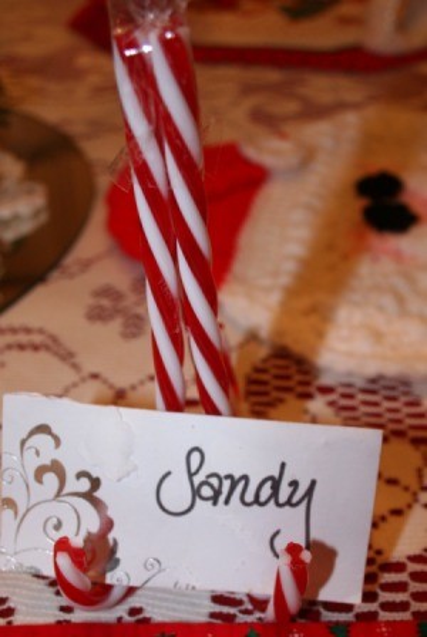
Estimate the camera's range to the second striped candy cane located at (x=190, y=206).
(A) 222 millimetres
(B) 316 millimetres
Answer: B
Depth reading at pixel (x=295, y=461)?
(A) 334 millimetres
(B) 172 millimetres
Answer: A
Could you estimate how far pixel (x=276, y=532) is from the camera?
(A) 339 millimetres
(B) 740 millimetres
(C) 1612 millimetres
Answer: A
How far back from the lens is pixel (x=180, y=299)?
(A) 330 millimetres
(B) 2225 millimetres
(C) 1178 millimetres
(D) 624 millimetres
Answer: A
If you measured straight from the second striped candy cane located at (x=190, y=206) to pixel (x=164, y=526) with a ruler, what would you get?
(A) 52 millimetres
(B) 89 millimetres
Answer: B
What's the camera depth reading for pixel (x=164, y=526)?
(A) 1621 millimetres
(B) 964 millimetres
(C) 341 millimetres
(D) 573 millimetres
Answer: C
